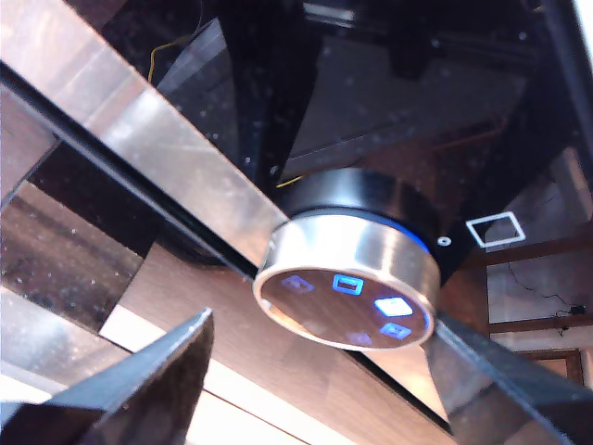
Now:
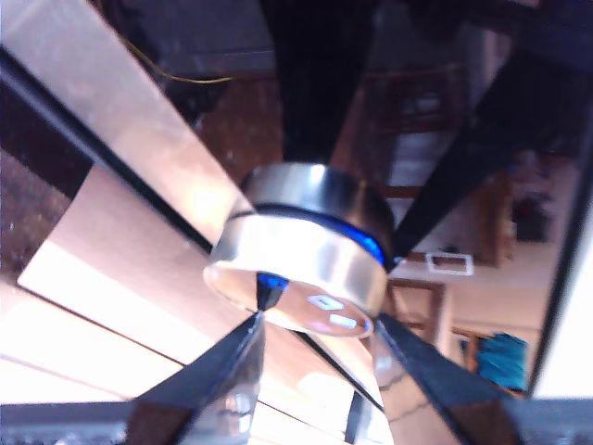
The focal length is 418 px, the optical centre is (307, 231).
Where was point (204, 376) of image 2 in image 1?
on the gripper
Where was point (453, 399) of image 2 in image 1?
on the gripper
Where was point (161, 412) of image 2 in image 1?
on the gripper
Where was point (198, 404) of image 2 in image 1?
on the gripper
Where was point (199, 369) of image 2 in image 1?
on the gripper
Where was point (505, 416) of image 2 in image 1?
on the gripper
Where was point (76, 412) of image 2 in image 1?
on the gripper
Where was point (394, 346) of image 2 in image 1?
on the gripper
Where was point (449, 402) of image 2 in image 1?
on the gripper
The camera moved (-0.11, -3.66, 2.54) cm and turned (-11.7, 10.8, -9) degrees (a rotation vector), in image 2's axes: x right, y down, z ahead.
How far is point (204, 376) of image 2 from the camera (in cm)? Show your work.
In image 1: it moves with the camera, so can't triangulate
Depth by eye ≈ 8.9 cm
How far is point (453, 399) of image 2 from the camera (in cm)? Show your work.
In image 1: it moves with the camera, so can't triangulate
Depth by eye ≈ 7.8 cm
